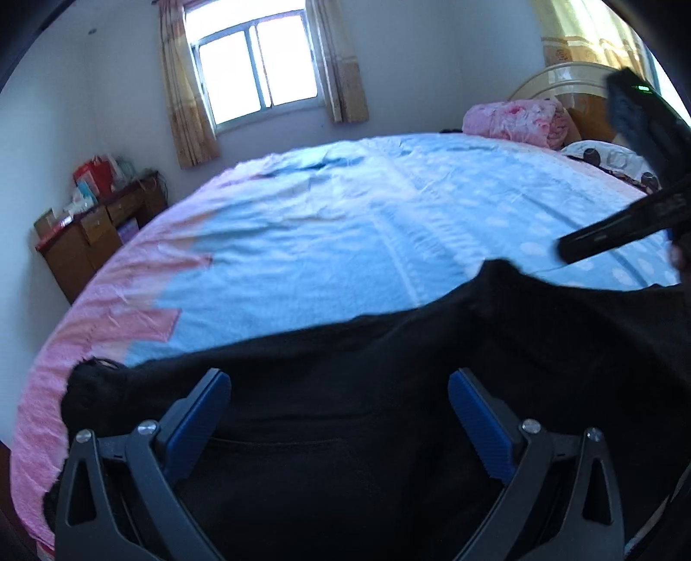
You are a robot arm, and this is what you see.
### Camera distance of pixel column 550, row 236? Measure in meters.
Depth: 0.230 m.

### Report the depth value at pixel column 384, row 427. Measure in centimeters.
Looks like 11.1 cm.

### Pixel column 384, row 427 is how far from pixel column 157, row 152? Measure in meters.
Looks like 2.635 m.

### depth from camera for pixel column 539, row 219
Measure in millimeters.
It's 266 mm away.

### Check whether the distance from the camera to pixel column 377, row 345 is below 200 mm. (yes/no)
yes

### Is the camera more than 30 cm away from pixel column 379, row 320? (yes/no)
no

